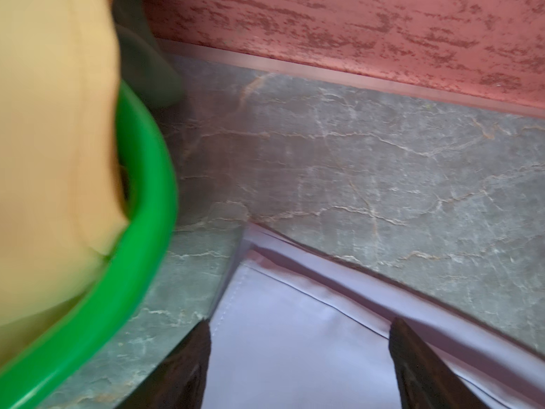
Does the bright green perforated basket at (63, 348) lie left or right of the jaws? left
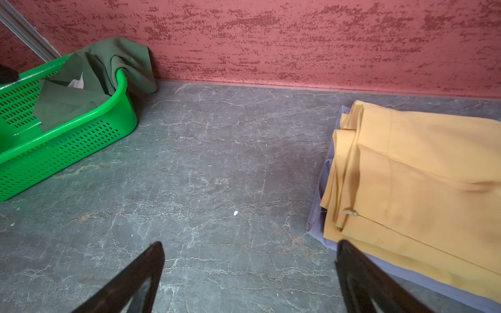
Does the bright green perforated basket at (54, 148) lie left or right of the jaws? left
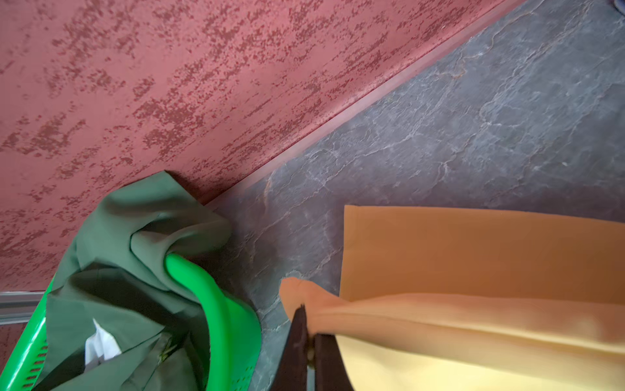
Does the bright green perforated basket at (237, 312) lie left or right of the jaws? left
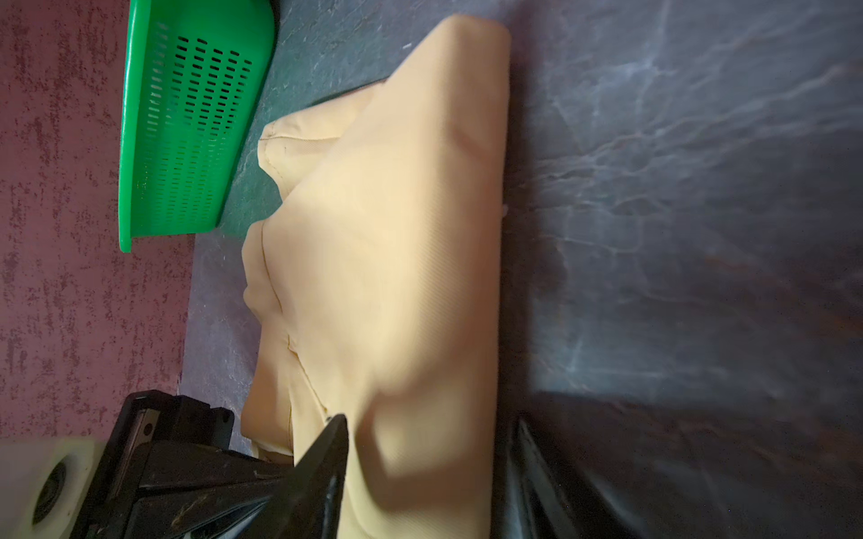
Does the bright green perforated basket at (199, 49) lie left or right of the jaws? left
